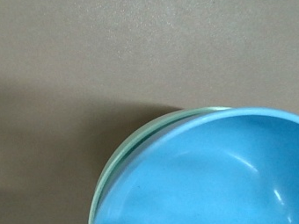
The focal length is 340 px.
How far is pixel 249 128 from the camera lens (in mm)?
167

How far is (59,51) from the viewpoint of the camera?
20.7 centimetres

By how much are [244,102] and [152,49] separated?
7.7 centimetres

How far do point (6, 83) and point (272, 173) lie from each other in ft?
0.521

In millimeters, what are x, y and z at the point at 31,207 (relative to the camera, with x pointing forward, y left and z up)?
(220, 79, -64)

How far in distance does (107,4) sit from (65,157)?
4.00 inches

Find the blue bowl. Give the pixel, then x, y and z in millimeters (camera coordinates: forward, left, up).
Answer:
[243,217], at (185, -49, -56)

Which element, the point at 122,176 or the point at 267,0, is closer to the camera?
the point at 122,176

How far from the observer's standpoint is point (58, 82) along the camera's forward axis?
0.210 m

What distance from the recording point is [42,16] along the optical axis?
20.1 cm

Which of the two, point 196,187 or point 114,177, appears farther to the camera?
point 196,187

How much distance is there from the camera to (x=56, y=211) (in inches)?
8.87

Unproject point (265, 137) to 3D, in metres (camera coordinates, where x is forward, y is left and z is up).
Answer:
(0.169, -0.055, -0.012)

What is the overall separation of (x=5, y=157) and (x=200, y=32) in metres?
0.151

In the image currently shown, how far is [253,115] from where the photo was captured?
0.153 metres

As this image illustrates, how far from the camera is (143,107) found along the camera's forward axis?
0.228 metres

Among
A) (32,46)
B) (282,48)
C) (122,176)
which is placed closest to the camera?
(122,176)

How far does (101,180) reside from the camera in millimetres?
184
